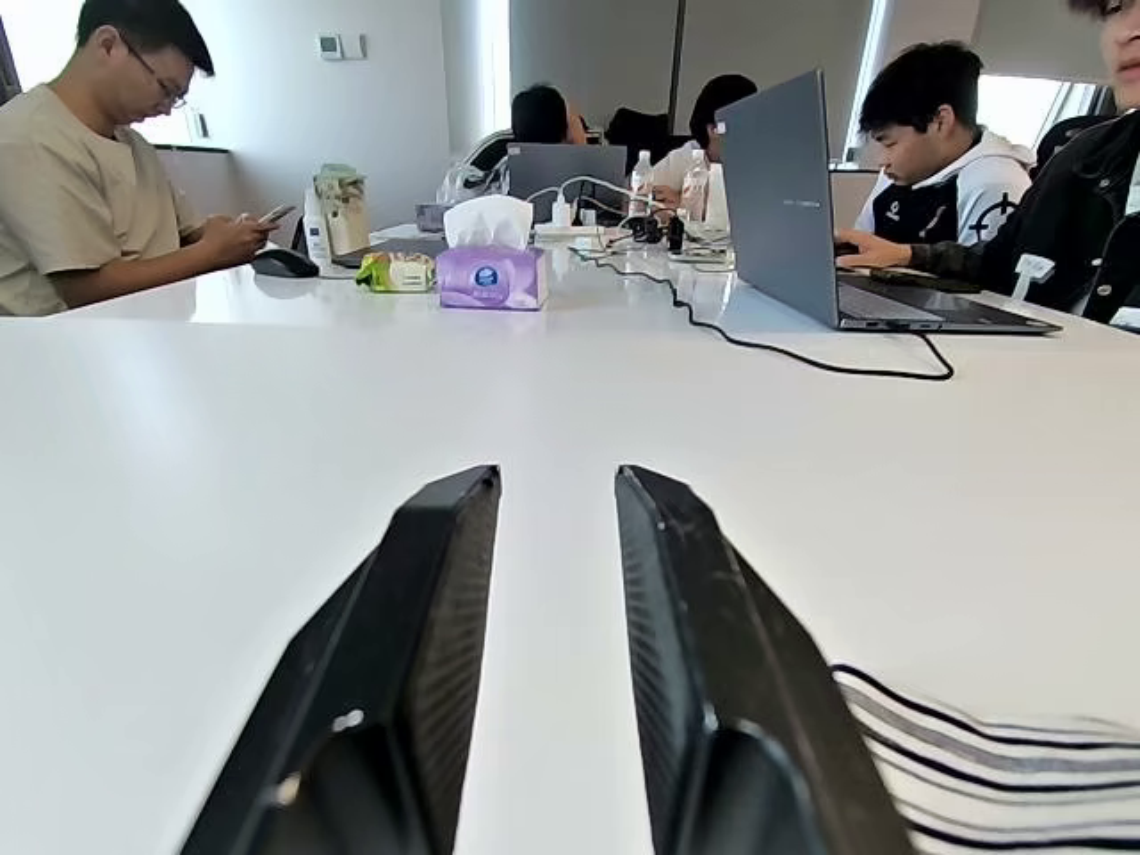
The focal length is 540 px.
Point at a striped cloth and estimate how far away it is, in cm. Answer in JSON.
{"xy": [975, 784], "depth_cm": 14.4}
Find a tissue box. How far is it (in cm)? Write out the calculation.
Pixel: (481, 276)
Edge pixels: (436, 275), (546, 280)
Size in the image = sqrt((546 - 436)^2 + (280 - 275)^2) = 110 px
Actual size ≈ 12.7 cm
Distance from the camera = focal length * actual size / size in the image = 540 * 12.7 / 110 = 62.3 cm
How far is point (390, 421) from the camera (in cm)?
35.0
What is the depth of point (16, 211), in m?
0.837
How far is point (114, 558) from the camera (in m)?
0.225
